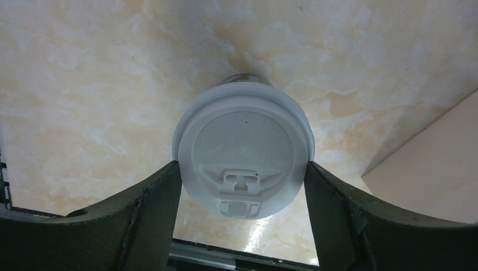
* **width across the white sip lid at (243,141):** 8.1 centimetres
